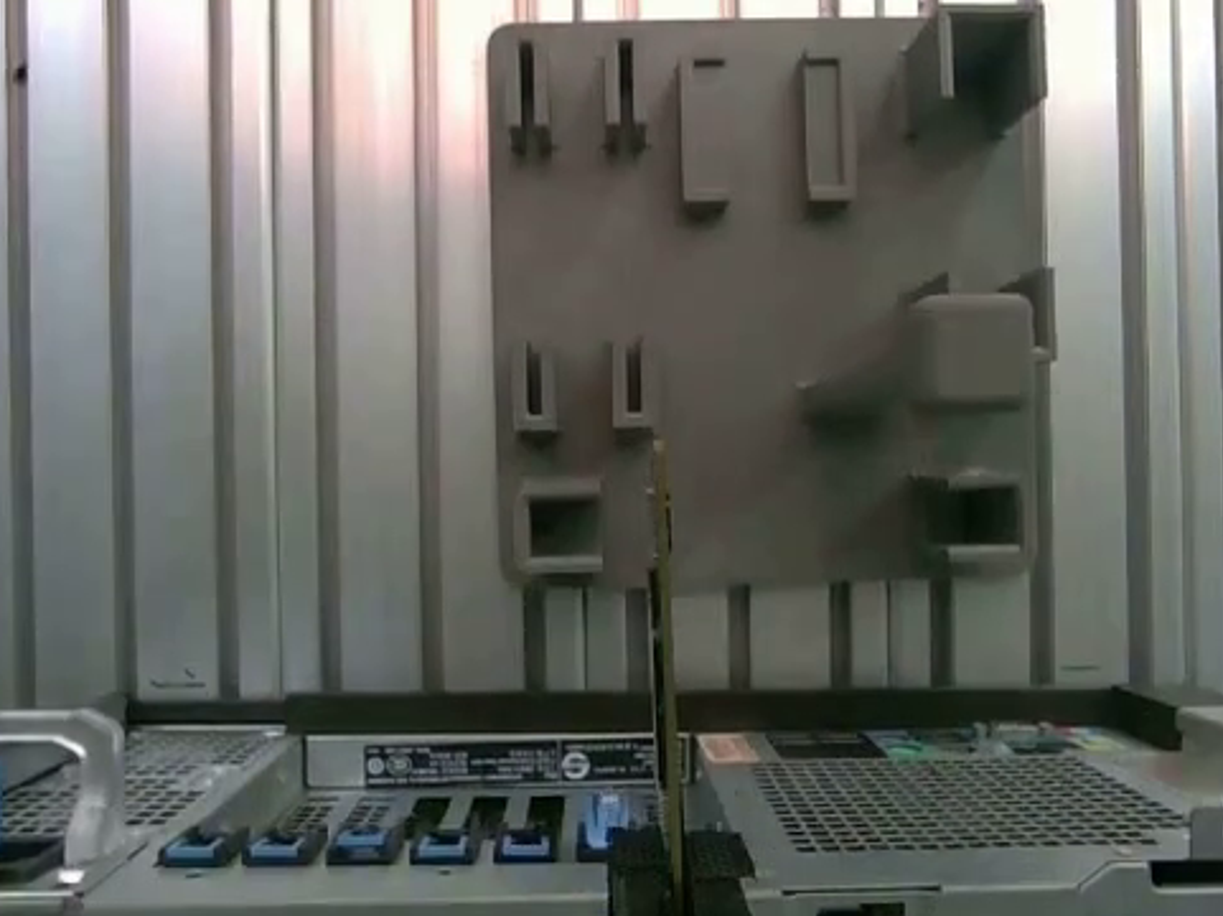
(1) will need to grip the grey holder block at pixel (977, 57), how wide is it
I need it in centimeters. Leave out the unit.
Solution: 4.9
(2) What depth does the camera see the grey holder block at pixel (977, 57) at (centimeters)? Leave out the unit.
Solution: 37.3
